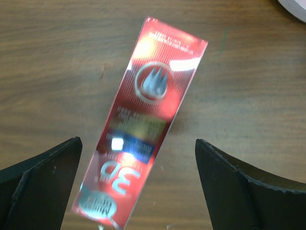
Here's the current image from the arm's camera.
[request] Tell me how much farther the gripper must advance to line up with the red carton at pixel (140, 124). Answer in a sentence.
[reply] In the gripper's forward direction, the gap from the tips to the red carton at pixel (140, 124) measures 0.027 meters.
